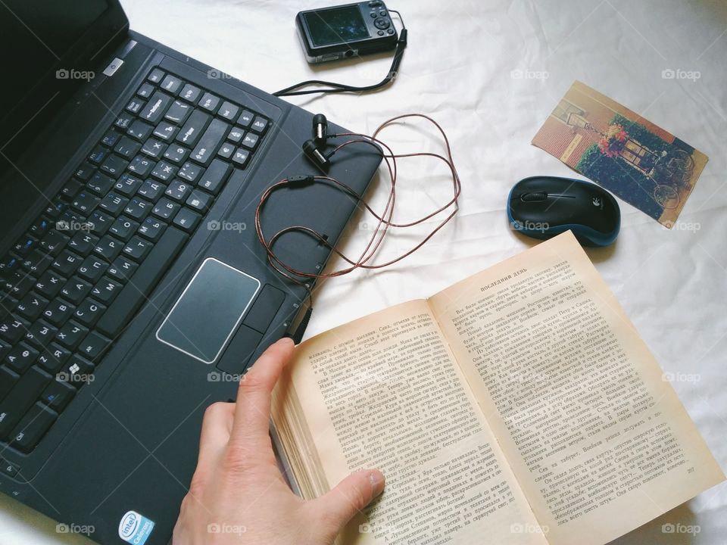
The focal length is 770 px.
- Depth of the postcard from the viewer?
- 0.679 meters
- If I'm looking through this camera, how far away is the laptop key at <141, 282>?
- 0.561 meters
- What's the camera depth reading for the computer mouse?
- 0.628 meters
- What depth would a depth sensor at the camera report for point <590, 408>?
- 0.566 meters
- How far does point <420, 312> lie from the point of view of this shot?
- 0.588 meters
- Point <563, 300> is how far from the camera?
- 0.597 meters
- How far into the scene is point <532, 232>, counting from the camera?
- 0.636 meters
